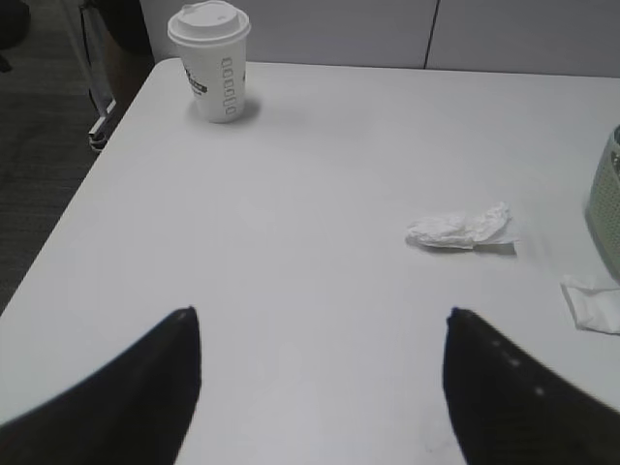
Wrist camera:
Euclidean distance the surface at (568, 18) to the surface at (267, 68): 406 millimetres
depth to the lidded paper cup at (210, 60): 513 millimetres
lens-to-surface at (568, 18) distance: 626 millimetres
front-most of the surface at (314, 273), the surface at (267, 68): the surface at (314, 273)
